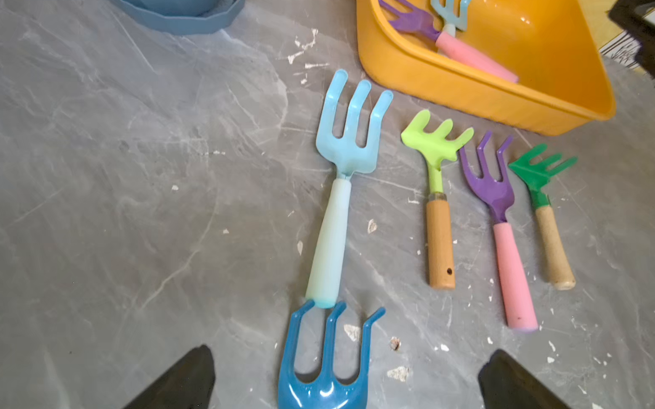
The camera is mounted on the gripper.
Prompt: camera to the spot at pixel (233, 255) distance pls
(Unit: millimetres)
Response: Depth: 224mm.

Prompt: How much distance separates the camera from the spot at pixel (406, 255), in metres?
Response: Estimated at 0.268m.

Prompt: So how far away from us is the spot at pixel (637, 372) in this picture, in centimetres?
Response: Estimated at 31.2cm.

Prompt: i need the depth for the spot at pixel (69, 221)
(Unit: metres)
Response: Estimated at 0.200m.

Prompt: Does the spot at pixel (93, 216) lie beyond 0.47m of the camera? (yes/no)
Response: No

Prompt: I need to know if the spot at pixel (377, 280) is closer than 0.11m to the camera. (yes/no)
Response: No

